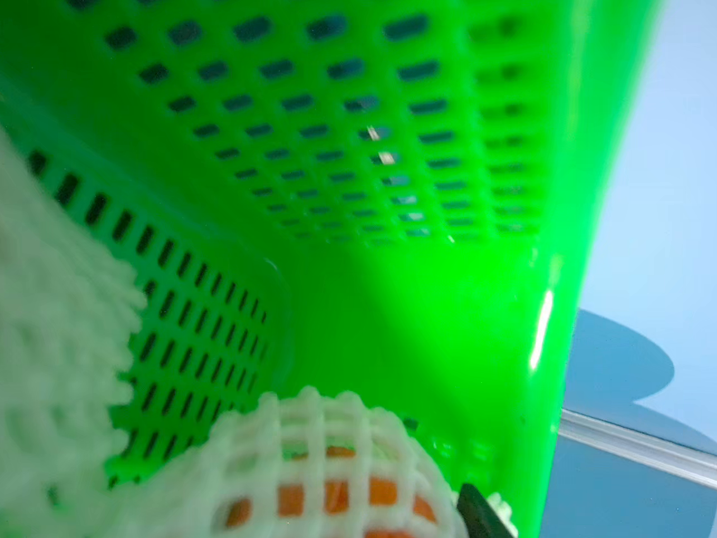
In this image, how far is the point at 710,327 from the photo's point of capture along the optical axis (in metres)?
0.25

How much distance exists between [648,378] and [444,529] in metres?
0.41

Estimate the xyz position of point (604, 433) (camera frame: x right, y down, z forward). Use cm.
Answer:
(37.6, 23.7, 59.6)

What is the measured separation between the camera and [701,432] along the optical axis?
0.47m

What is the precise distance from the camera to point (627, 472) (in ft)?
1.91

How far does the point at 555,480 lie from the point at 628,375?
30.7 centimetres

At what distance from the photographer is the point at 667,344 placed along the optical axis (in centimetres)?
29.7

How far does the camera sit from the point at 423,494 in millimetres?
69

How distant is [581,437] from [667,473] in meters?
0.11

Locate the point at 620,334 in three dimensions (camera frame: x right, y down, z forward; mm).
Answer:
(206, 49, 310)

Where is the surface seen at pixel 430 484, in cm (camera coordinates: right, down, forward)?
(1.3, 3.8, 7.1)

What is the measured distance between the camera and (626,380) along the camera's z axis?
1.343 ft

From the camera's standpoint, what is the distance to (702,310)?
0.778ft

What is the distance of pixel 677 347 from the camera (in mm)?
297

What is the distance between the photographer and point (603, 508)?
22.59 inches
